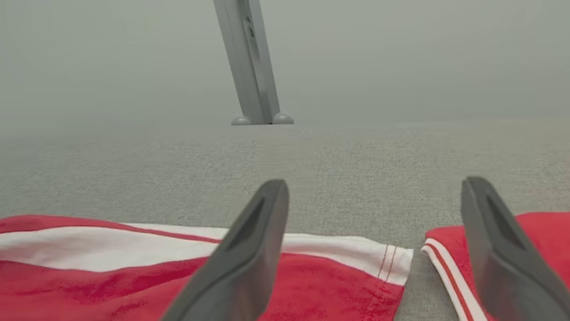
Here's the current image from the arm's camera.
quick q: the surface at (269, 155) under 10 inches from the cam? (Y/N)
N.
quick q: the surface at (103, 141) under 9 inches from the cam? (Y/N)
N.
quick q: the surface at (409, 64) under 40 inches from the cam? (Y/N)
Y.
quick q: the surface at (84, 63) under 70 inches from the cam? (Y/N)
Y.
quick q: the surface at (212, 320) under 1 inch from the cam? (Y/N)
N.
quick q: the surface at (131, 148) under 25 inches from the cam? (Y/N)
Y.
